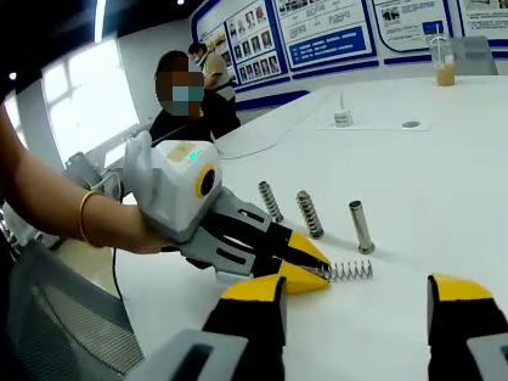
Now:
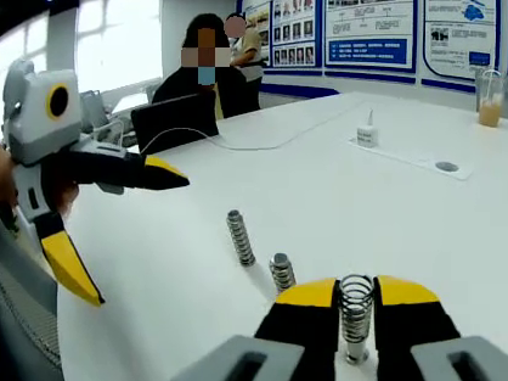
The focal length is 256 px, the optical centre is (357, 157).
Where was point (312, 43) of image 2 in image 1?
[274, 52]
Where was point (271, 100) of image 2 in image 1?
[249, 115]
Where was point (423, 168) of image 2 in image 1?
[392, 130]
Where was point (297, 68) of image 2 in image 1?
[265, 79]
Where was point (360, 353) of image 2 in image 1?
[367, 241]
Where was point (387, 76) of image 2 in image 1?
[351, 65]
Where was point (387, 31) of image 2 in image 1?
[340, 23]
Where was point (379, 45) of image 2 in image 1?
[337, 38]
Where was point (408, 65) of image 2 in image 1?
[368, 49]
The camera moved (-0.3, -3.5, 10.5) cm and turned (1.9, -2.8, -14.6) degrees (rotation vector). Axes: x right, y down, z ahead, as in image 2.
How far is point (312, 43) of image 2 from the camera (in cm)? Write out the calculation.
In image 1: (274, 52)
Lens distortion: too large to triangulate
Estimated depth ≈ 291.9 cm
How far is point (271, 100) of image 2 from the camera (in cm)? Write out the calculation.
In image 1: (249, 115)
Lens distortion: too large to triangulate
Estimated depth ≈ 391.8 cm
